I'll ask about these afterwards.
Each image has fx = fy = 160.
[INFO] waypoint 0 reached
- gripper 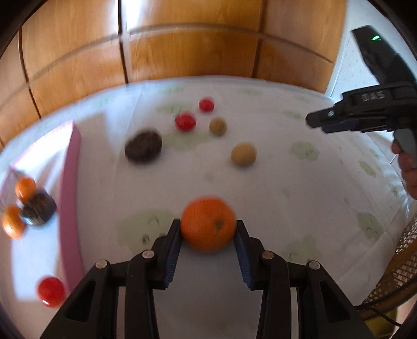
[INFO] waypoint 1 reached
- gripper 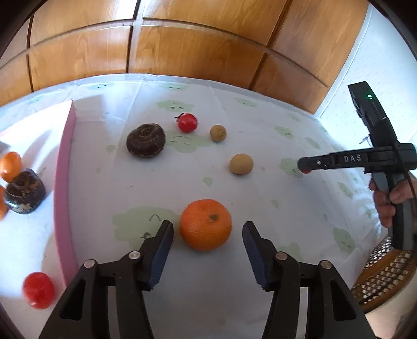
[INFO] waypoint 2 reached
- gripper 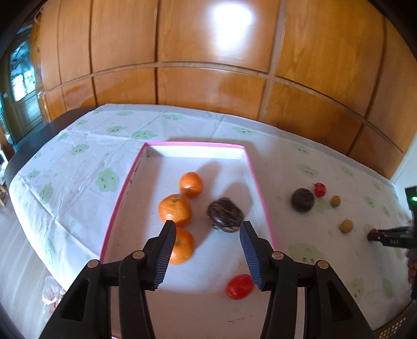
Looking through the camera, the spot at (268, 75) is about 37.9 centimeters away.
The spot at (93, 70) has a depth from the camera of 45.7 centimeters.
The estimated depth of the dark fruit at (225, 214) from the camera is 17.4 centimeters.
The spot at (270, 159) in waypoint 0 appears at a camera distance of 18.5 centimeters.
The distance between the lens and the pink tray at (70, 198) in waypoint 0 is 11.4 centimeters.
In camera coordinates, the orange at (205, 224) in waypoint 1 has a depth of 10.3 centimeters.
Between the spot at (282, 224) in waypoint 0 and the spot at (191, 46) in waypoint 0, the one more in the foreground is the spot at (282, 224) in waypoint 0.
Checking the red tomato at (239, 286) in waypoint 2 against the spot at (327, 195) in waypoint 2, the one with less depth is the red tomato at (239, 286) in waypoint 2.
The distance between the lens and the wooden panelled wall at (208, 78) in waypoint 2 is 42.9 centimeters.
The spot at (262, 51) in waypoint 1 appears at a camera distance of 34.3 centimeters.
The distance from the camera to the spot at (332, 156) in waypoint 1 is 13.0 centimeters.
